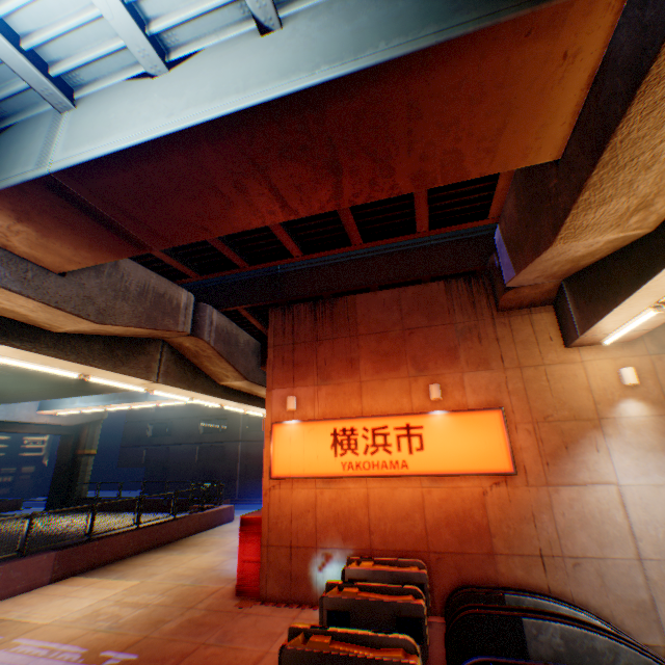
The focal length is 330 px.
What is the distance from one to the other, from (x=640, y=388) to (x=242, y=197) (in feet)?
33.6

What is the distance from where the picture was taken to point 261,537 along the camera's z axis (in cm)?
970

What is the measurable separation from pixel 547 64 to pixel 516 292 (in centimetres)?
637

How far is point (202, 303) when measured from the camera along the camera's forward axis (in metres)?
12.1

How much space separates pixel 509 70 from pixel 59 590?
54.3ft

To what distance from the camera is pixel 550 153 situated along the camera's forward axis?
480 cm

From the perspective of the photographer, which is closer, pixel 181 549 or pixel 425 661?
pixel 425 661

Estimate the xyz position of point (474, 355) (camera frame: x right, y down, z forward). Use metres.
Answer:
(4.12, 0.68, 9.66)

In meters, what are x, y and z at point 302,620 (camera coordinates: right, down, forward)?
(-0.70, 6.86, 7.91)

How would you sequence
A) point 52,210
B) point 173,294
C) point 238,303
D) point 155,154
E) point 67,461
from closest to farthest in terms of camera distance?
point 155,154 → point 52,210 → point 173,294 → point 238,303 → point 67,461

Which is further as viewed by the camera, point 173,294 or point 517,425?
point 173,294

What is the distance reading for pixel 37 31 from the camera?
4559mm

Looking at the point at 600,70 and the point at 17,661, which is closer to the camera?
the point at 600,70

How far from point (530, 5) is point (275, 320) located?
9977 millimetres

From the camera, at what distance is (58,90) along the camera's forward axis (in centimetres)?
496

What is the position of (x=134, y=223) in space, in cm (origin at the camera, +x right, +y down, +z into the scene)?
(-353, -193, 592)

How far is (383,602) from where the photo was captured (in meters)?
6.34

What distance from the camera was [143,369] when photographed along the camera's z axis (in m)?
10.9

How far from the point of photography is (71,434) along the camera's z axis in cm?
2995

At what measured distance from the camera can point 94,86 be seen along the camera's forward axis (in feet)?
17.1

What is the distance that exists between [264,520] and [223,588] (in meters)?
2.55

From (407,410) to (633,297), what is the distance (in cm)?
570

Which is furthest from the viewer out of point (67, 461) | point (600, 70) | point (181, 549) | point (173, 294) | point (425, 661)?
point (67, 461)
